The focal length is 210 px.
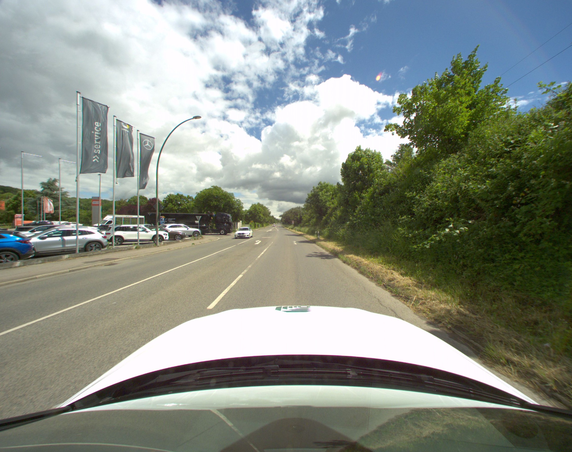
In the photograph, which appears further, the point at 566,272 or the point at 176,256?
the point at 176,256

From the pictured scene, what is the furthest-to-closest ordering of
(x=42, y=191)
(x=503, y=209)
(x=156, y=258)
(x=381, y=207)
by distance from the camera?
(x=42, y=191) → (x=381, y=207) → (x=156, y=258) → (x=503, y=209)

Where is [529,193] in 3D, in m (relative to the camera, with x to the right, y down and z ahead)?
(4.20, -0.53, 3.75)

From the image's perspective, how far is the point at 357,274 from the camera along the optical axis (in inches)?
263

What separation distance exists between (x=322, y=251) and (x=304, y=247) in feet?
8.73

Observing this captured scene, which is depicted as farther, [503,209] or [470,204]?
[470,204]

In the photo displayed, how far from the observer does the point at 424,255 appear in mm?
6928

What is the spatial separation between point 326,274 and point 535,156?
4994 millimetres

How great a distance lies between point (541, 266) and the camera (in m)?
3.68

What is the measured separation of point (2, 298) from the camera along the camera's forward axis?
16.1ft

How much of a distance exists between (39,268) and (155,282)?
6082mm

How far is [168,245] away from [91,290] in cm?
1319

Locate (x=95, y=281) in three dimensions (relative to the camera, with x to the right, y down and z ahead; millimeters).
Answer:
(-5656, 1642, 6224)

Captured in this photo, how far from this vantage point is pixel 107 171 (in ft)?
43.1

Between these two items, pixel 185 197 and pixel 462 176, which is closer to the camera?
pixel 462 176

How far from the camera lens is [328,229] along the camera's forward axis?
2609 cm

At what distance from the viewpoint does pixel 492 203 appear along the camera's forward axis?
4831 millimetres

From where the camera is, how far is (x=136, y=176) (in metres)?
16.9

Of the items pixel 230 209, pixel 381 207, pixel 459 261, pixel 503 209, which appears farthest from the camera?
pixel 230 209

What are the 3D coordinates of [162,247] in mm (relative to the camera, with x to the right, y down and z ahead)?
(-9359, 1670, 15763)

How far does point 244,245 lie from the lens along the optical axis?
16693 millimetres

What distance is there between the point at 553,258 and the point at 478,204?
1.86 meters

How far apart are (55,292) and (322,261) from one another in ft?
26.2
